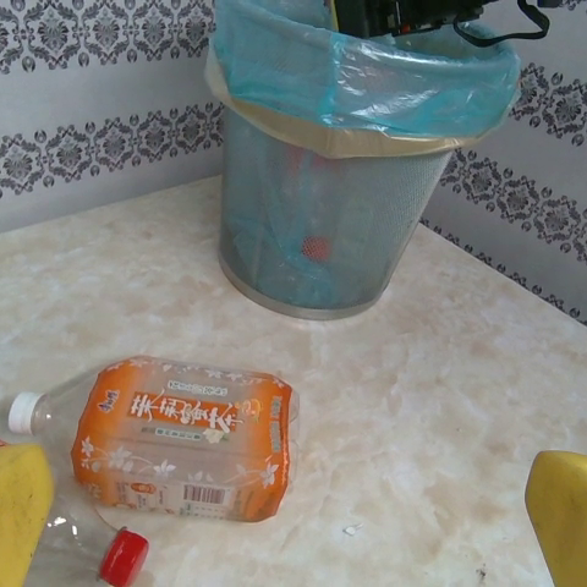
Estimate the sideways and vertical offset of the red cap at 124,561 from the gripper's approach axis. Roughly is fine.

0.10 m left, 0.19 m down.

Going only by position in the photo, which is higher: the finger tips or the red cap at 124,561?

The finger tips.

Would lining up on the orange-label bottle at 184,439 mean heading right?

No.

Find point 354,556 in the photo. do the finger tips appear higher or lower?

Higher.

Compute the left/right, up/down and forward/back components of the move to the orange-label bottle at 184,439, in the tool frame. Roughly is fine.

0.07 m left, 0.15 m down, 0.17 m forward.

